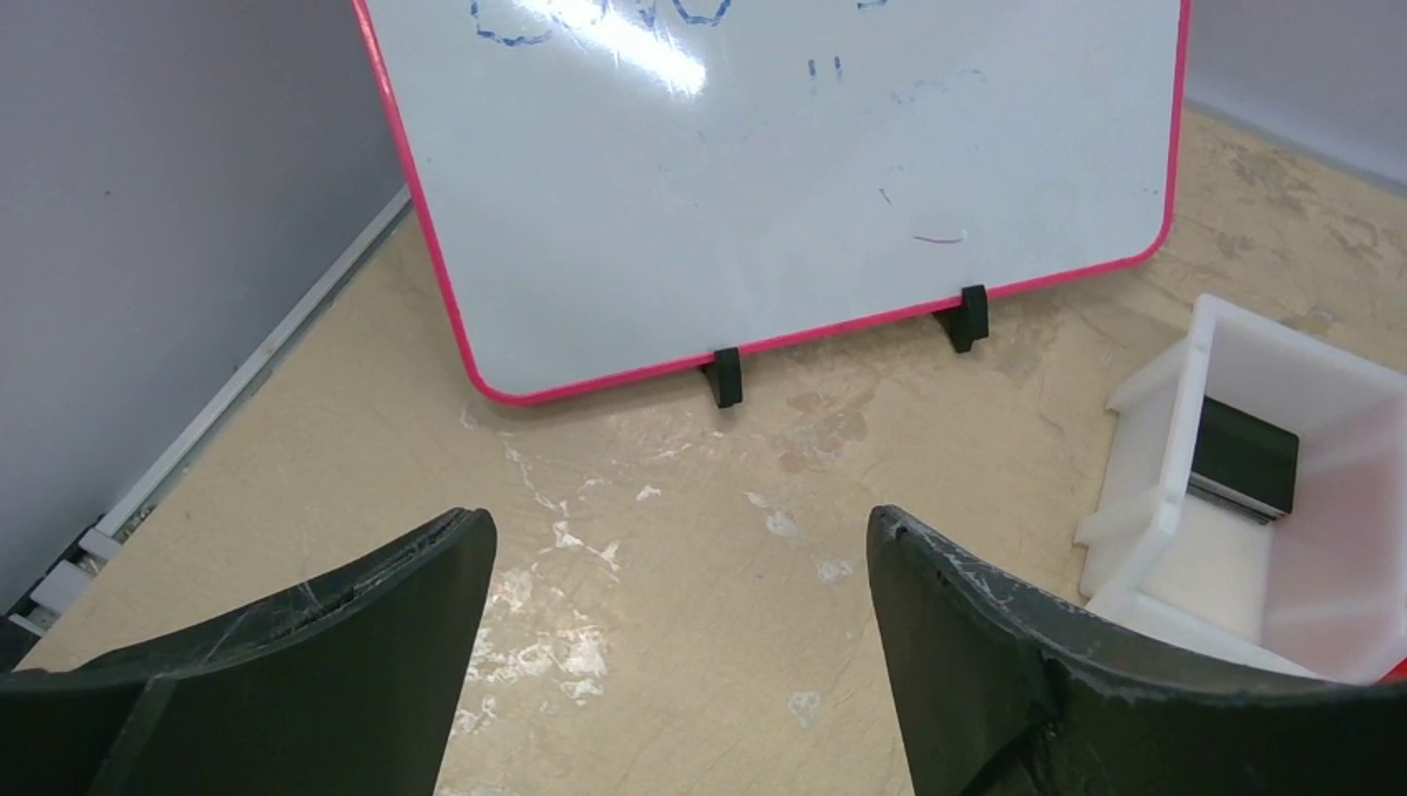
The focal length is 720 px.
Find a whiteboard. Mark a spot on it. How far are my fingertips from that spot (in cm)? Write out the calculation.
Where the fingertips would meet: at (676, 525), depth: about 14.8 cm
Whiteboard: at (715, 174), depth: about 35.7 cm
Forward = object depth - fingertip depth = 35.7 - 14.8 = 20.9 cm
Right of the fingertips: about 0.9 cm
Down from the fingertips: about -14.0 cm
Distance = sqrt(forward^2 + right^2 + down^2) = sqrt(20.9^2 + 0.9^2 + (-14.0)^2) = 25.2 cm
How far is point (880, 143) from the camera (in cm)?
37.0
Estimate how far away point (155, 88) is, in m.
0.317
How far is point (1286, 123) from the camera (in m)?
0.548
